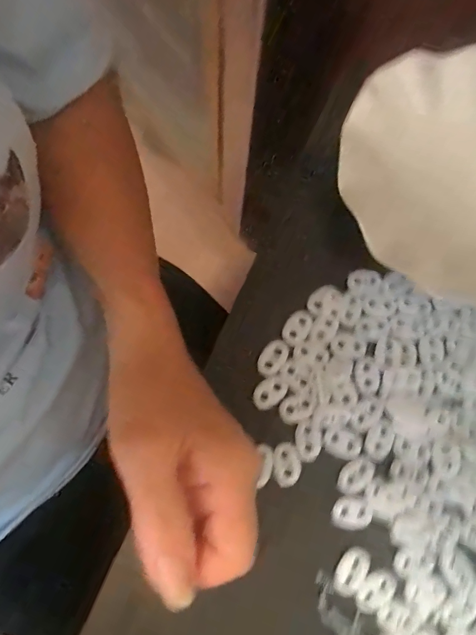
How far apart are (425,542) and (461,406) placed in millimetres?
82

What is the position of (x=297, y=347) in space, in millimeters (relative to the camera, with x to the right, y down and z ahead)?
(37, 19, 265)

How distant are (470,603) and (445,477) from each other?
0.068 m

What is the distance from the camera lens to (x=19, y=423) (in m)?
0.280

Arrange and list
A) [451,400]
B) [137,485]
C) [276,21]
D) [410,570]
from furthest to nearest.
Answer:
[451,400] → [410,570] → [276,21] → [137,485]

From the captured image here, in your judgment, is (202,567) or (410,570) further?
(410,570)

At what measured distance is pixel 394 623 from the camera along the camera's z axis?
0.760ft

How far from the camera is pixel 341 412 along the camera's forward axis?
0.251 meters

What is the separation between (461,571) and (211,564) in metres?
0.156

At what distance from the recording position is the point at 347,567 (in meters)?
0.237

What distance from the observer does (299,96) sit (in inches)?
9.58

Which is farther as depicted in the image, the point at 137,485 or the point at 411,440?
the point at 411,440

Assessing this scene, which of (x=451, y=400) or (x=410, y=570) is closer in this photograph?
(x=410, y=570)

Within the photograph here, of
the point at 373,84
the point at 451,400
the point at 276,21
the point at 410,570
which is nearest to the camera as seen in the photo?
the point at 276,21

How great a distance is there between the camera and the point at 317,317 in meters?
0.272

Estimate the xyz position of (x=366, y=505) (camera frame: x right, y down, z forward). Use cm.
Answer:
(7.4, 10.8, 24.4)

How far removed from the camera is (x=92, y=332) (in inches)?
10.88

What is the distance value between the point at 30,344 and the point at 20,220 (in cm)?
8.6

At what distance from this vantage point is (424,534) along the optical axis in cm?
24.3

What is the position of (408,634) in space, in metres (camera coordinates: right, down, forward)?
(0.093, 0.173, 0.231)

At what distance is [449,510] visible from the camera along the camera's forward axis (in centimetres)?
24.6

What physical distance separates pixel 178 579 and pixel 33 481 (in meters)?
0.194

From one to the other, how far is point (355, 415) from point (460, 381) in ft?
0.229
